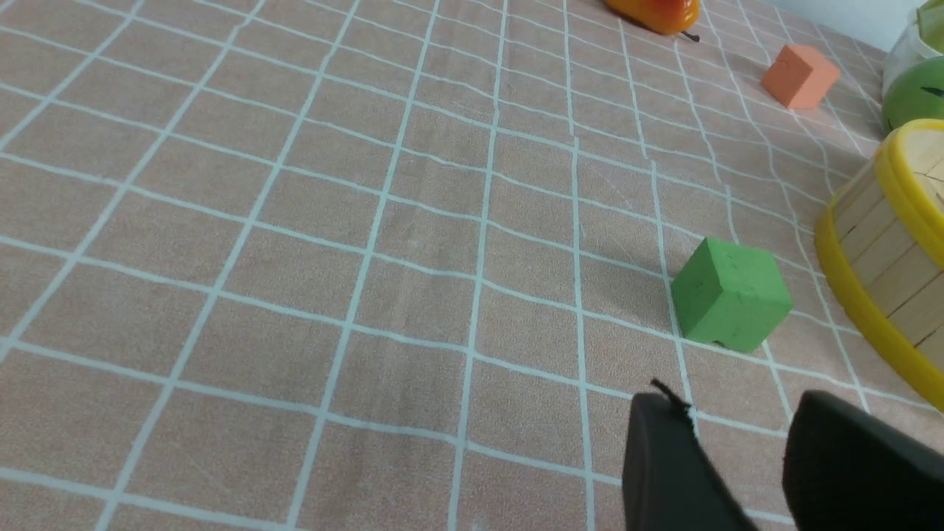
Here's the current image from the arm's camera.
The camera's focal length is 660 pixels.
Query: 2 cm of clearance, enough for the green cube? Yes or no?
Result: No
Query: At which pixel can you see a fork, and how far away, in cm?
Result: I can't answer that: there isn't a fork in the photo.
